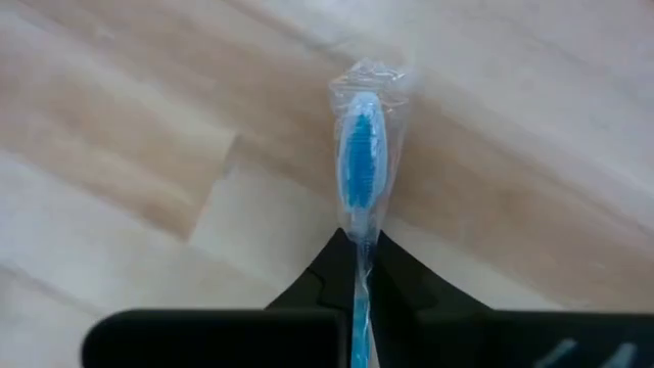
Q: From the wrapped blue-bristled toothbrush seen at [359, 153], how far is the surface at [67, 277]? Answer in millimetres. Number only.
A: 117
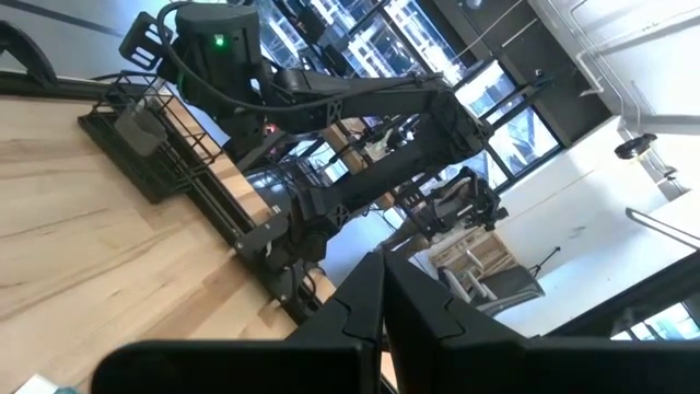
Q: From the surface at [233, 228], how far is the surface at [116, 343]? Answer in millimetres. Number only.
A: 263
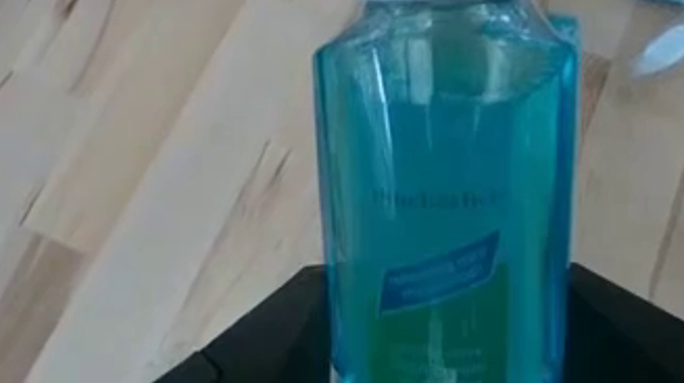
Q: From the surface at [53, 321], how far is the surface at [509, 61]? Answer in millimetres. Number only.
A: 257
